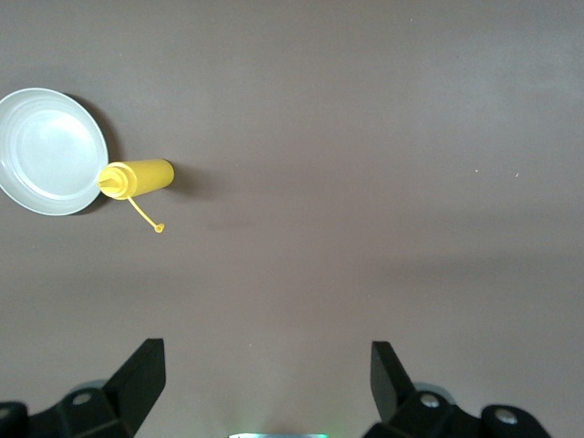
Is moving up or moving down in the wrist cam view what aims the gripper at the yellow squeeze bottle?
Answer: up
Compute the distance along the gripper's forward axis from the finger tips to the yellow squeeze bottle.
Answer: approximately 27.7 cm
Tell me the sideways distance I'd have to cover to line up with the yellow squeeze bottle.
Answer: left by 19.4 cm
